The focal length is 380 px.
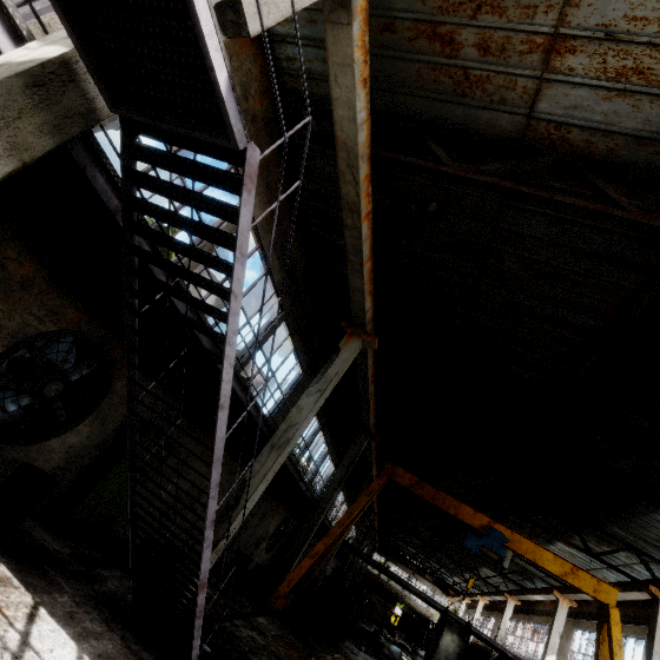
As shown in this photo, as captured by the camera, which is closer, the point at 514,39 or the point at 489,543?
the point at 514,39

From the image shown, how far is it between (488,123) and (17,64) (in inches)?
266

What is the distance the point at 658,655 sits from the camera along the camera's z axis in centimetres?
1163

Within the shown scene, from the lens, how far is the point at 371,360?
41.4ft

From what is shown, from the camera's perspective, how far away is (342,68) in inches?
228

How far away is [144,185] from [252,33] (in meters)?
2.14

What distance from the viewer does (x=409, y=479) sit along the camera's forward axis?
1589cm

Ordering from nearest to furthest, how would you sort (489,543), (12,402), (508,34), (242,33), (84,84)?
(84,84), (242,33), (508,34), (12,402), (489,543)

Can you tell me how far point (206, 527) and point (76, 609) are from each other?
3.10 meters

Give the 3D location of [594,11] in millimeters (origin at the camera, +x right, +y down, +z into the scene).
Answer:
(3608, -4321, 5129)

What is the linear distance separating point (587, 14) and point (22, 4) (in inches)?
256

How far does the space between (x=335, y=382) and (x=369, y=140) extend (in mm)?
6004

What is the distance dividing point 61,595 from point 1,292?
4.44 meters

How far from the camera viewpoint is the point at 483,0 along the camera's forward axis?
5.70m

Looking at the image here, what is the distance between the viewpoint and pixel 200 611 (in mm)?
4864

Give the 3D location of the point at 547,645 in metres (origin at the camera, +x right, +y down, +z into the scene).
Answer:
(11.50, 16.66, 18.72)

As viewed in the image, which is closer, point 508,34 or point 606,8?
point 606,8

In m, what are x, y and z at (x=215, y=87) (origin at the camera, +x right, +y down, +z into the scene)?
(-0.65, -1.38, 2.25)

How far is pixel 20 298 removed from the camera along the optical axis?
5950mm

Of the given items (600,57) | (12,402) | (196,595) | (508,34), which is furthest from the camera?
(12,402)

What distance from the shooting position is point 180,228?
126 inches

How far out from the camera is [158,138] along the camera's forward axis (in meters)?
3.07
